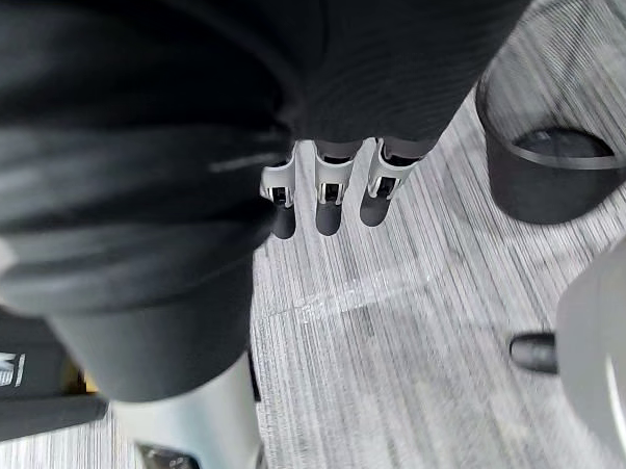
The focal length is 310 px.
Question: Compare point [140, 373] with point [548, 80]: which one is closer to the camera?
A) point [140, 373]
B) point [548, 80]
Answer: A

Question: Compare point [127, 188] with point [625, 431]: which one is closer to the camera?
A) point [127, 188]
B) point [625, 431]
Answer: A

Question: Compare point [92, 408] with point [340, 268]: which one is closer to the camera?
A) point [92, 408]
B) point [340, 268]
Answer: B

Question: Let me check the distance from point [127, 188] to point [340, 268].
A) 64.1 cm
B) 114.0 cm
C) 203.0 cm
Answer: A

